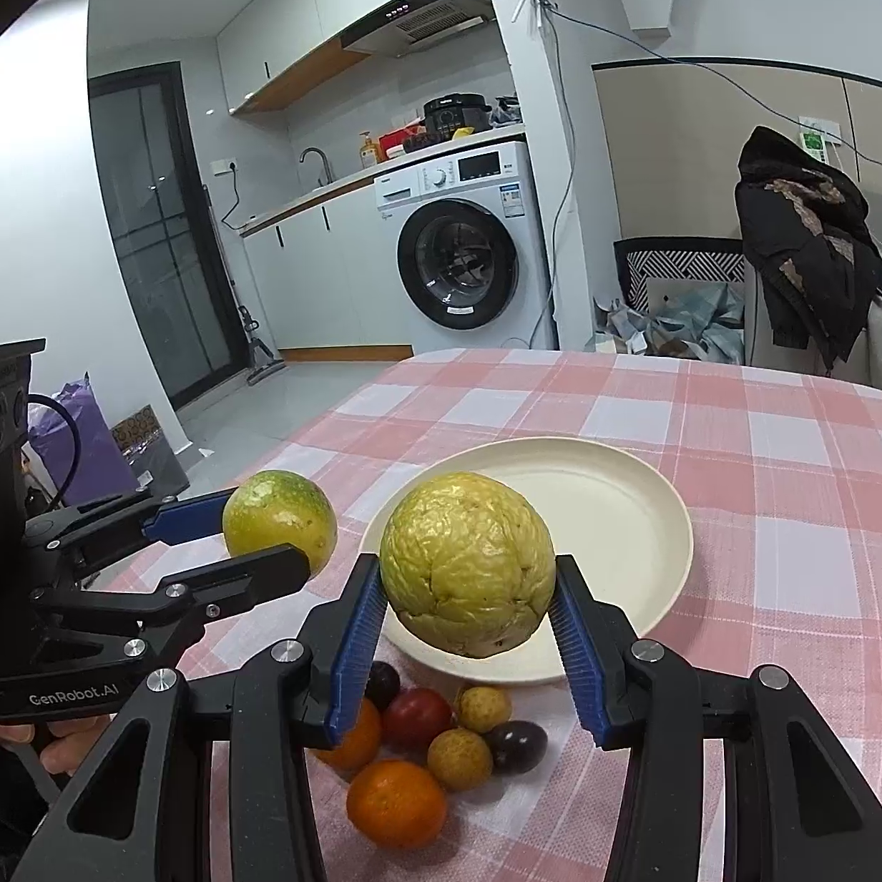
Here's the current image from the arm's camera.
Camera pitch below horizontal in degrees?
29 degrees
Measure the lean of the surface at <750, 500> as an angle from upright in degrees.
90 degrees
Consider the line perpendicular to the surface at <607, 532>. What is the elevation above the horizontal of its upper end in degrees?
88 degrees
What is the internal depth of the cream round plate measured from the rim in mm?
23 mm
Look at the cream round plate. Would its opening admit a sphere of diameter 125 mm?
Yep
